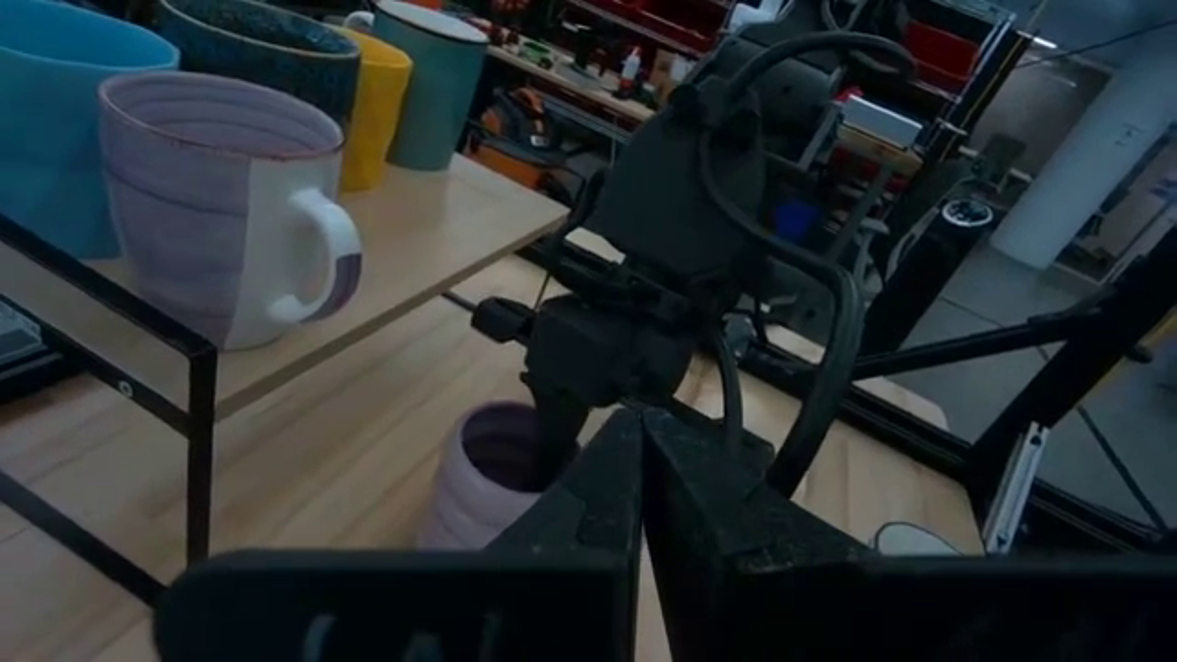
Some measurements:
approx. length of the lilac mug @ <239, 236> = 12.1 cm
Euclidean the dark mug @ <243, 39>–the blue mug @ <46, 182> = 11.0 cm
the lilac mug @ <239, 236> camera distance = 23.1 cm
